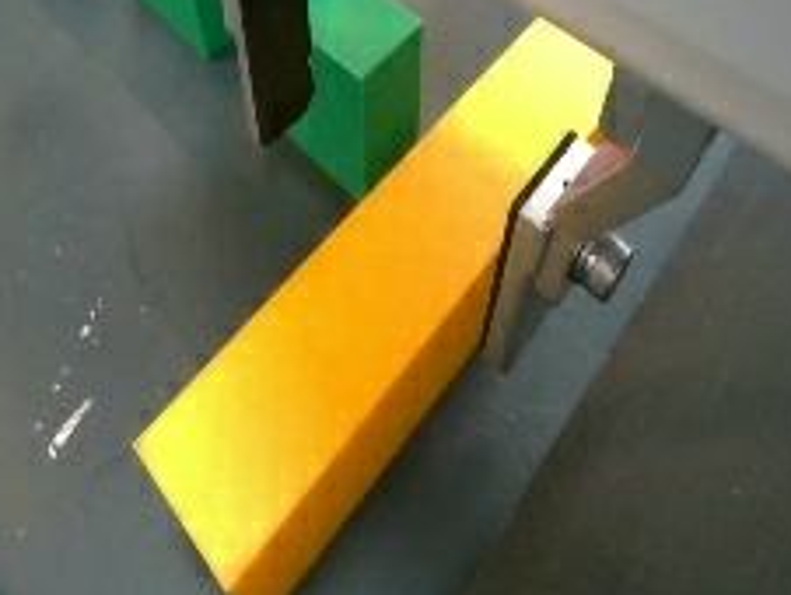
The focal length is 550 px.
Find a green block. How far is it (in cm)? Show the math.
Location: (362, 117)
Endpoints: (315, 74), (416, 84)
Span in the image = √((416 − 315)² + (84 − 74)²) = 101 px
Physical span ≈ 3.5 cm
Distance from the camera = focal length × physical span / span in the image = 550 × 3.5 / 101 = 19.1 cm
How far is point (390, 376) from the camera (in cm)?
13.6
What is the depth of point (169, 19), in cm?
25.8
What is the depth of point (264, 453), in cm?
12.9
